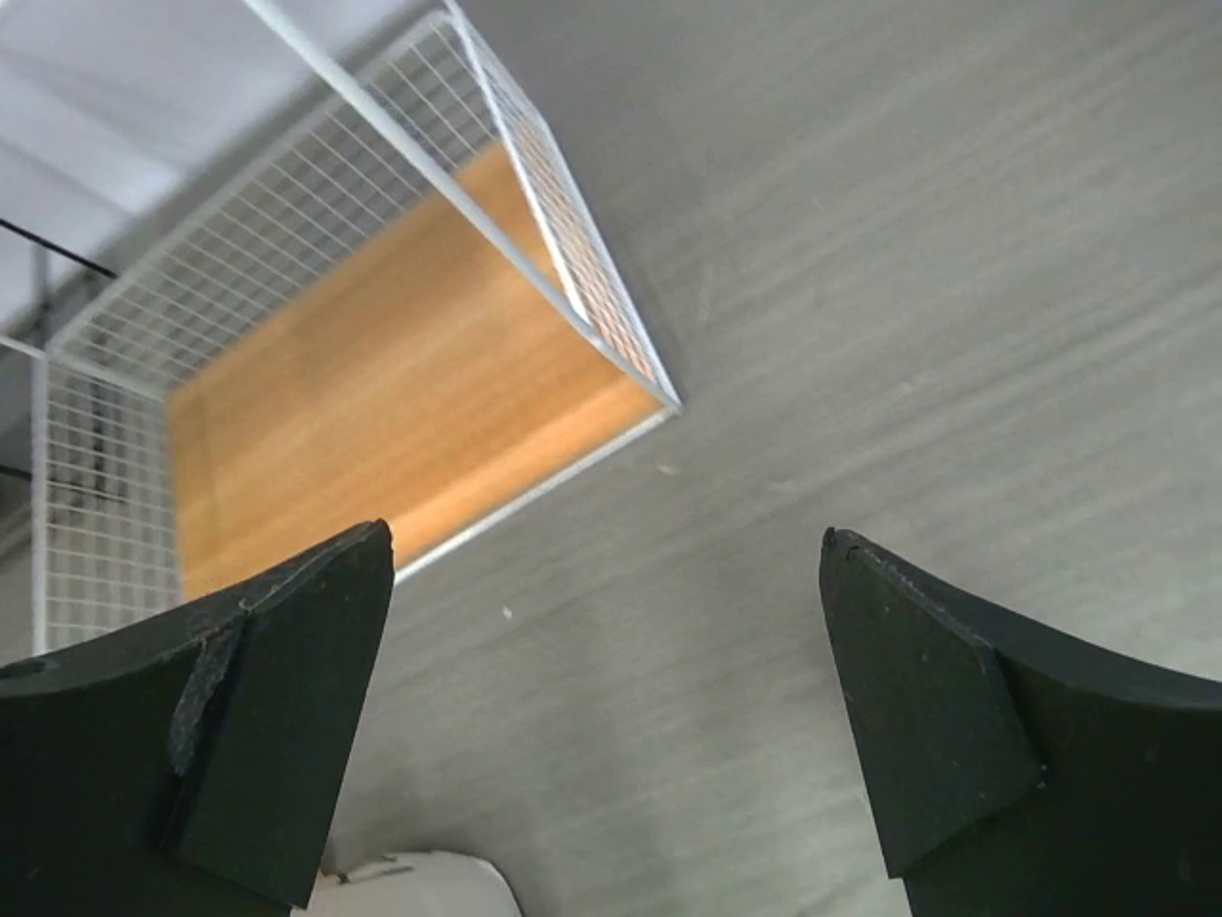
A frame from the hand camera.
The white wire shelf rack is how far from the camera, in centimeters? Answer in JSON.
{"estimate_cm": 16.7}

